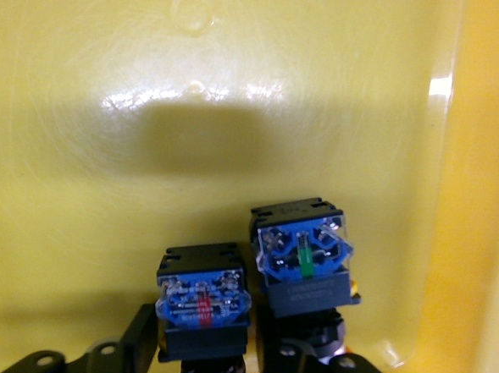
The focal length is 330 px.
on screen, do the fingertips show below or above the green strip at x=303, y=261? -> below
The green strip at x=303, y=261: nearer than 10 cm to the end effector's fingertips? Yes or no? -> yes
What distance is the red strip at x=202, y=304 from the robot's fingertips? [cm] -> approximately 4.3 cm
